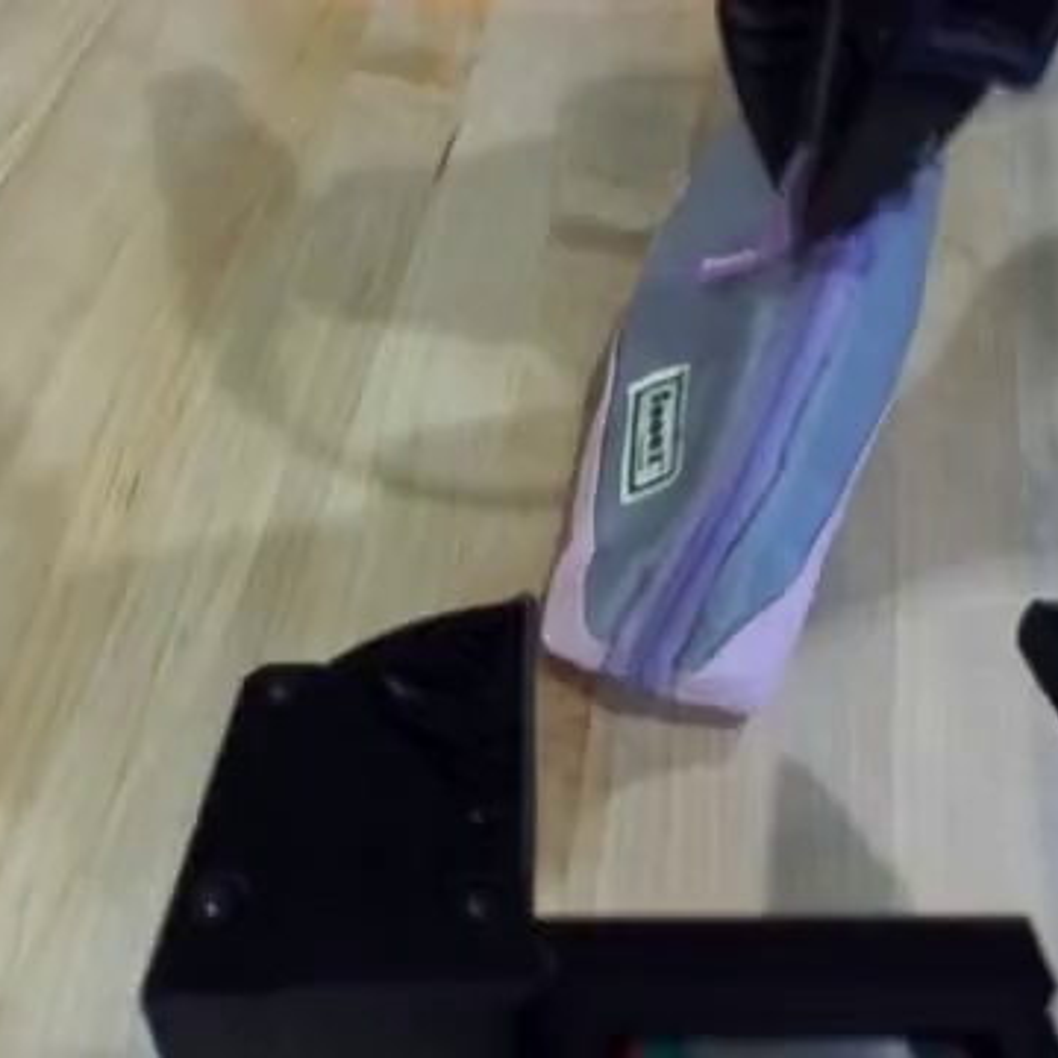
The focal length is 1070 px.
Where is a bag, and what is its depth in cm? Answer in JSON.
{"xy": [756, 357], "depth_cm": 26.8}
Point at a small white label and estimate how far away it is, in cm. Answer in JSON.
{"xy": [656, 395], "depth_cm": 29.7}
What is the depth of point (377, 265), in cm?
37.2
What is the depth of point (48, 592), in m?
0.298
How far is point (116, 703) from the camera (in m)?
0.287
